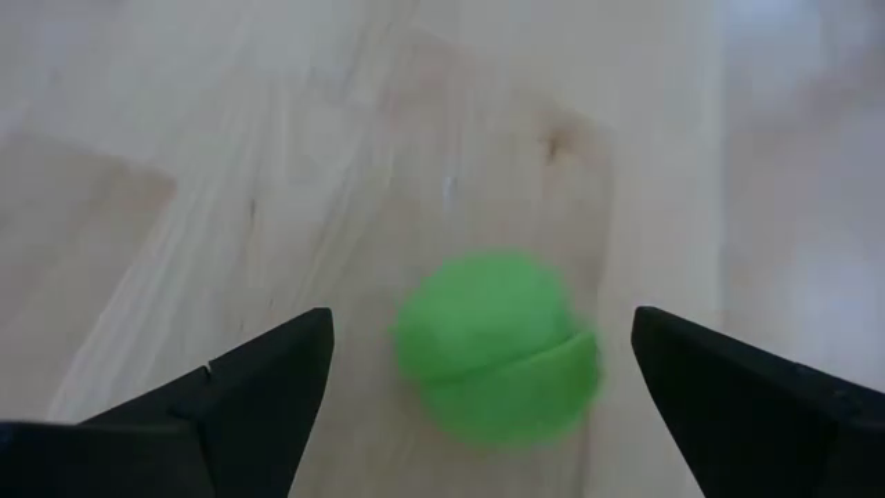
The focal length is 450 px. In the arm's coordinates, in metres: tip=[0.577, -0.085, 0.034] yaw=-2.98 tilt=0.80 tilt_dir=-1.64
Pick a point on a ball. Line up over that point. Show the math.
Ball: at (495, 345)
Where the gripper would land: (487, 331)
Error right in the picture ≈ 0.000 m
Error up in the picture ≈ -0.004 m
Picture right, in the arm's axes = (cos(yaw), sin(yaw)) = (cos(-2.98), sin(-2.98)) = (-0.987, -0.161)
Picture up, in the arm's axes = (-sin(yaw), cos(yaw)) = (0.161, -0.987)
Move = error right × picture right + error up × picture up = 0.000 × (-0.987, -0.161) + (-0.004) × (0.161, -0.987) = (-0.001, 0.004) m
Goal = tip + move = (0.577, -0.085) + (-0.001, 0.004) = (0.576, -0.081) m
Distance to move = √((-0.001)² + 0.004²) = 0.004 m
Already lined up (within 0.02 m)? 0.004 < 0.02, so yes
